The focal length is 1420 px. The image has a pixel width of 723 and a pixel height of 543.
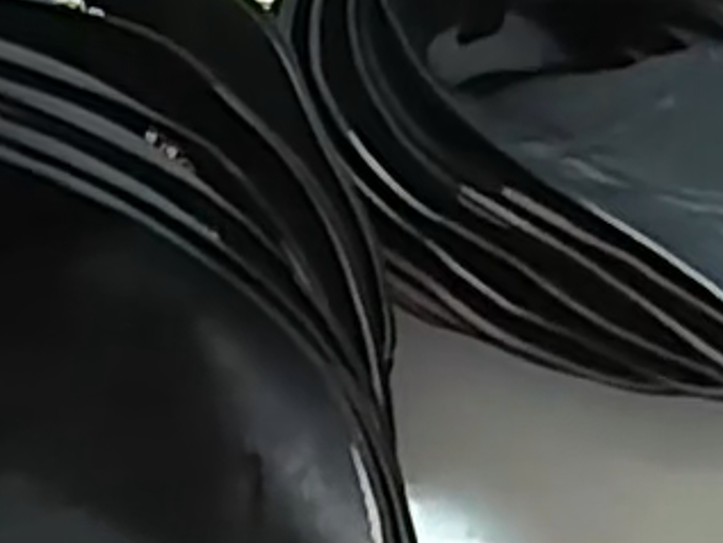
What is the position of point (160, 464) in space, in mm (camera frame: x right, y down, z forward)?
(-56, 54, 406)

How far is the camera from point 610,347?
40.2 cm

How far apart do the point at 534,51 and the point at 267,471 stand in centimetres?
23.7

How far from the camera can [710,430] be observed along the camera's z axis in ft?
1.433

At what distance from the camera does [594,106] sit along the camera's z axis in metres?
0.464

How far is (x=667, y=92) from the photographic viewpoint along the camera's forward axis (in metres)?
0.462

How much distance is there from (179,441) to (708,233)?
6.27 inches

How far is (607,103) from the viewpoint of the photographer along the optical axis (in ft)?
1.527

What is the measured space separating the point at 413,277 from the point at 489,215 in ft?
0.097

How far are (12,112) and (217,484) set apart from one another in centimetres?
11.6

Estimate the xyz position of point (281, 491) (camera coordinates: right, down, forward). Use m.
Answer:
(-0.022, 0.060, 0.393)

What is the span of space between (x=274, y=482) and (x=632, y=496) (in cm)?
11.1

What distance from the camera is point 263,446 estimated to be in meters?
0.401

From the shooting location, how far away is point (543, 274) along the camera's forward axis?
1.329ft

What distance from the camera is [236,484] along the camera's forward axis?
1.309 ft

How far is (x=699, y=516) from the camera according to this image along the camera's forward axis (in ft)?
1.380

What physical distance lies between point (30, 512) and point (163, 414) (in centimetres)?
4.4

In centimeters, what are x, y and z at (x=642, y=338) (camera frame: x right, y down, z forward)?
(7.8, 1.9, 39.7)
